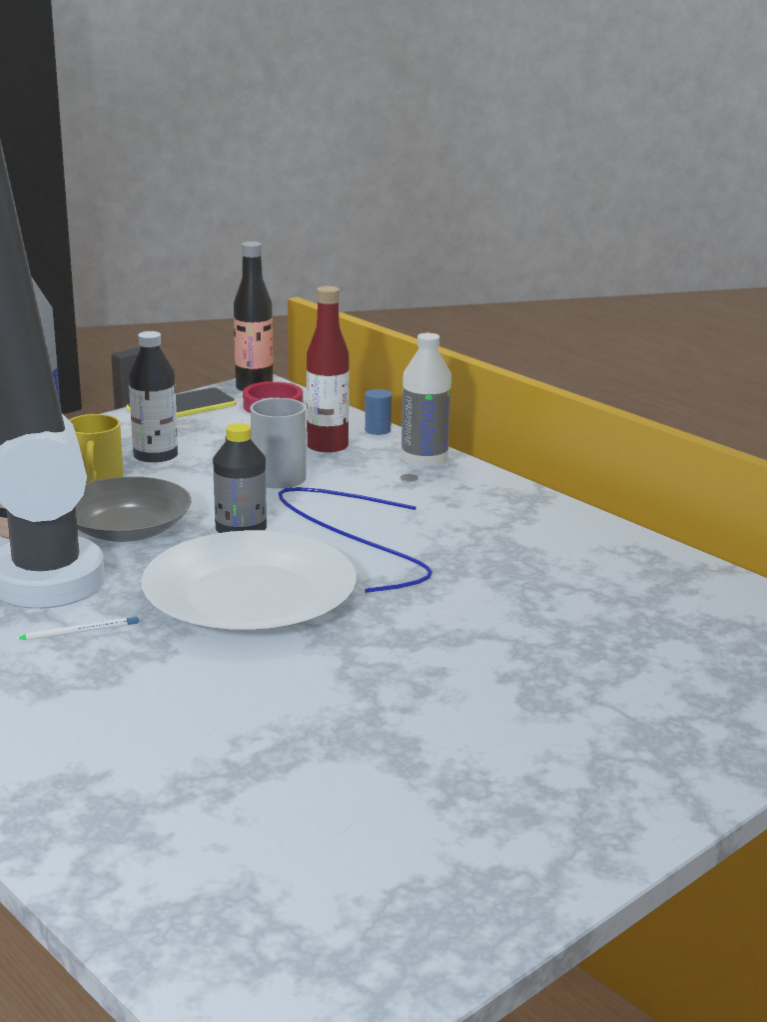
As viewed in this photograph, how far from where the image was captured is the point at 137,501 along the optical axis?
1814 millimetres

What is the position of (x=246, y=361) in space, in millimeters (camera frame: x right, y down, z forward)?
(-215, -234, 2205)

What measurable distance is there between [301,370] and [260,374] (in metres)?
0.145

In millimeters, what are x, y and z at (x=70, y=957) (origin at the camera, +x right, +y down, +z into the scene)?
(-243, 346, 1090)

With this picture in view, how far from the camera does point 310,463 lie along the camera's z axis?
1.968 meters

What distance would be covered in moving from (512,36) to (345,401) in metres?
3.596

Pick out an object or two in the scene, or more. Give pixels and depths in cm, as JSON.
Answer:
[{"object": "cylinder", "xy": [378, 412], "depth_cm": 205.7}, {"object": "plate", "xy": [249, 580], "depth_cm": 163.7}]

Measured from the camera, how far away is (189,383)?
4.662 meters

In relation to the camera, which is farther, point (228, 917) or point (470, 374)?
point (470, 374)

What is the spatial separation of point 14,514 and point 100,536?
0.595 feet

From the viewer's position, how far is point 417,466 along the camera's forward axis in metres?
1.966

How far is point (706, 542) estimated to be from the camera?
1806 mm

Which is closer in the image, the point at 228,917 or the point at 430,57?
the point at 228,917

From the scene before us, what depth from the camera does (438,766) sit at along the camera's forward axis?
1315 millimetres

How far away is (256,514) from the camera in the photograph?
5.721ft

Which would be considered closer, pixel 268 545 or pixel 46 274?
pixel 268 545

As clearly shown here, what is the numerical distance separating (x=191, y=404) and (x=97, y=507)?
1.288 ft

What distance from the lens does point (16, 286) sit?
145.0 cm
